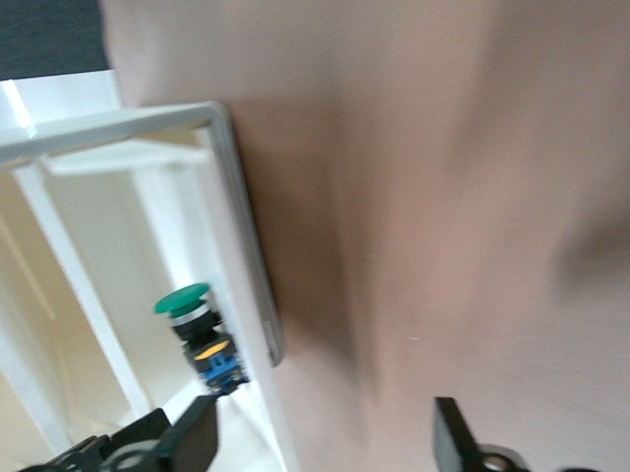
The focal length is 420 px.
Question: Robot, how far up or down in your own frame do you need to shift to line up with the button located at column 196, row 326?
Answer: 0.5 centimeters up

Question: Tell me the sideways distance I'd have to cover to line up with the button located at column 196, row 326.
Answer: 10.4 centimeters left

